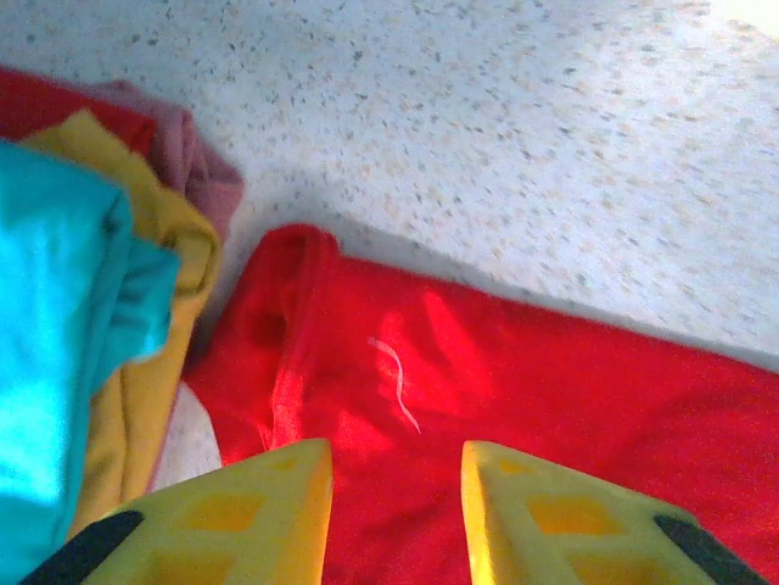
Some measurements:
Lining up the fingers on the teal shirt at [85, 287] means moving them 69 millimetres left and 26 millimetres up.
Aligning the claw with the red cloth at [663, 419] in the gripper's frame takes 126 millimetres right and 81 millimetres down.
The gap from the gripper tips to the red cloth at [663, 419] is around 183 millimetres.
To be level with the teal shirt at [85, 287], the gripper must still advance 25 millimetres.
